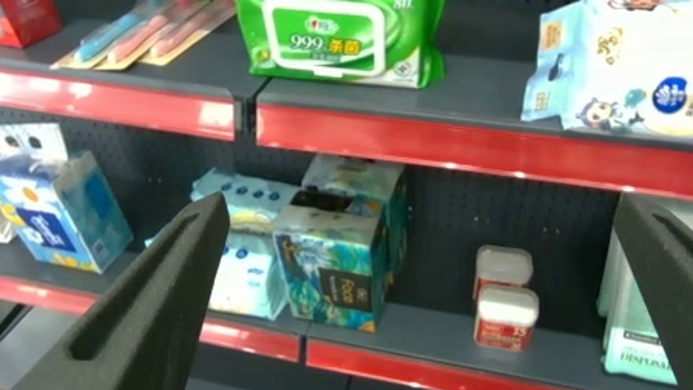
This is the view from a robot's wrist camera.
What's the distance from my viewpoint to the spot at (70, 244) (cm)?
around 80.5 cm
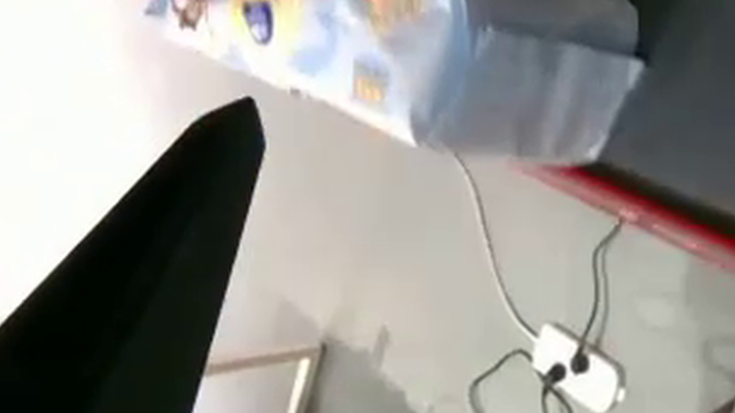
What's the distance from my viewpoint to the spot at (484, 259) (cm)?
around 159.0 cm
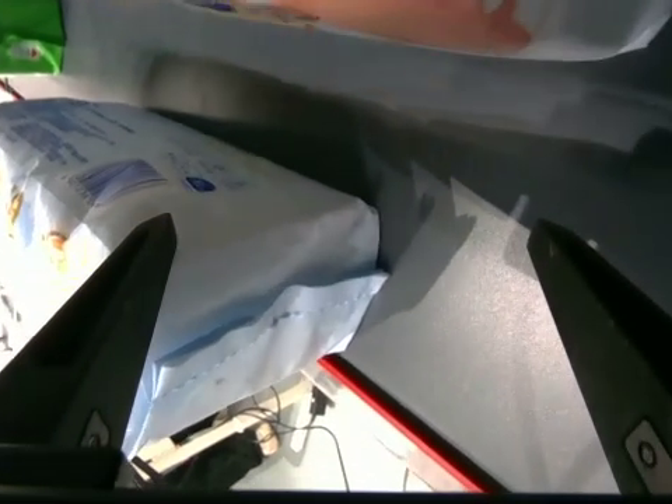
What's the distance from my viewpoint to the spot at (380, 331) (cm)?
around 19.4 cm
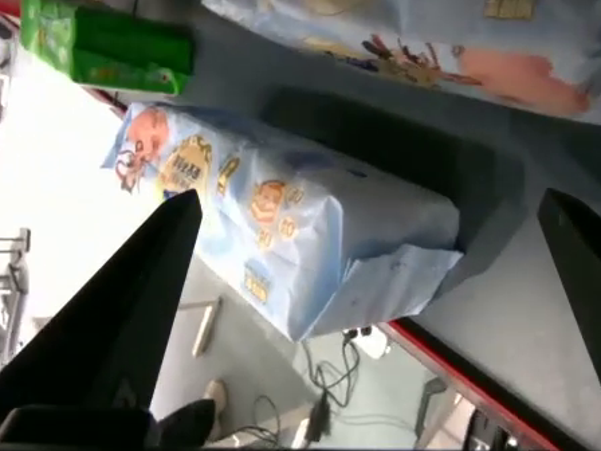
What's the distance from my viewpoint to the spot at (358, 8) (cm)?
around 17.9 cm
